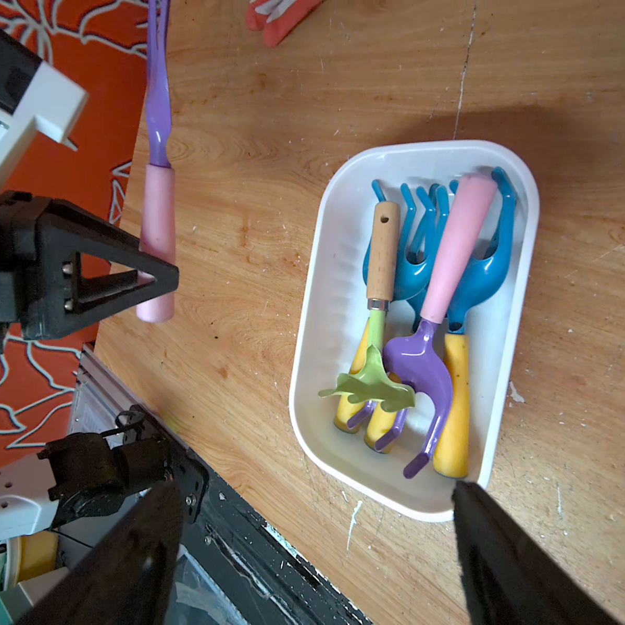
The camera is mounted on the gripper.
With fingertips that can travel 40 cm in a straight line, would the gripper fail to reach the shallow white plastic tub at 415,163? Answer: No
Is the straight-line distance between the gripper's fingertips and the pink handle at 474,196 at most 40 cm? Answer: Yes
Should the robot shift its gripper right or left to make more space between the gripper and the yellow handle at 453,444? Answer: Left
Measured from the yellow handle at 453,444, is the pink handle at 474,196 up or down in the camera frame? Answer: Up
